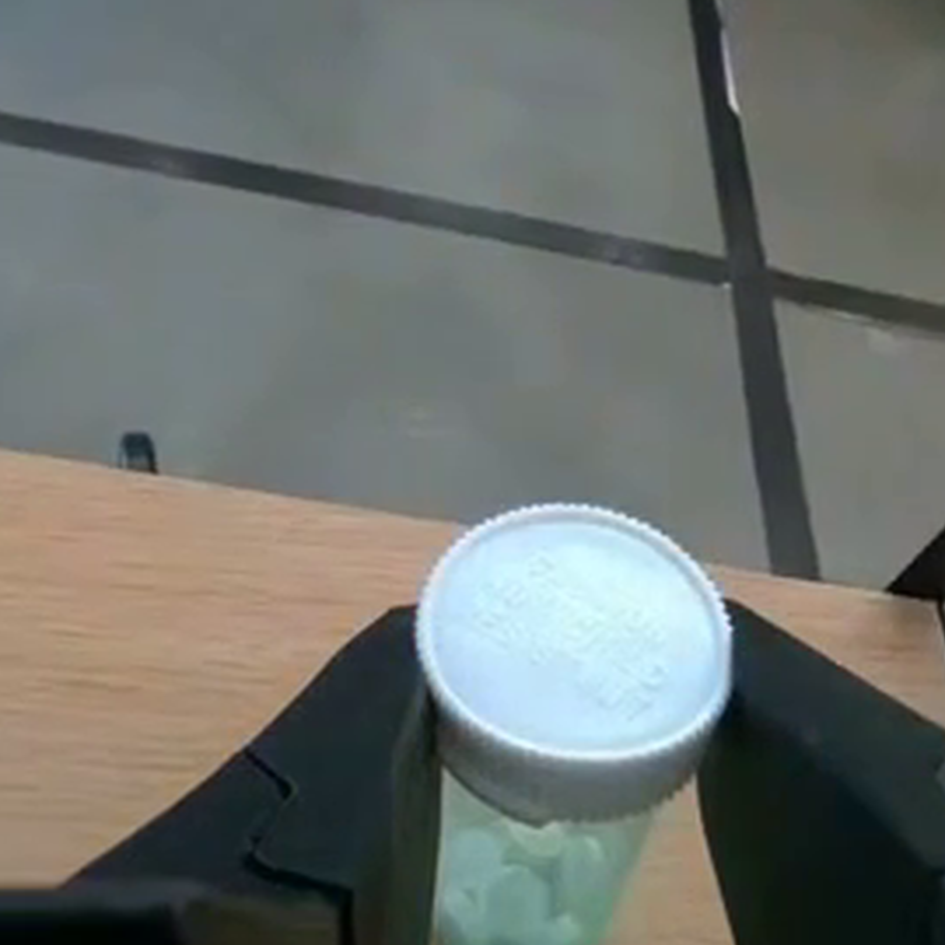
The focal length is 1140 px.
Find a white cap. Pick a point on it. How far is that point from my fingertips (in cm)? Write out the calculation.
Where the fingertips would meet: pixel (579, 650), depth ≈ 10.9 cm
White cap: pixel (572, 631), depth ≈ 9.4 cm
Forward = object depth - fingertip depth = 9.4 - 10.9 = -1.5 cm
Right of the fingertips ≈ -0.2 cm
Down from the fingertips ≈ -0.4 cm
Distance = √(forward² + right² + down²) = √((-1.5)² + (-0.2)² + (-0.4)²) = 1.6 cm
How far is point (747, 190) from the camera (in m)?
2.05
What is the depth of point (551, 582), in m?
0.10
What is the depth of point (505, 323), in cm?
168.7
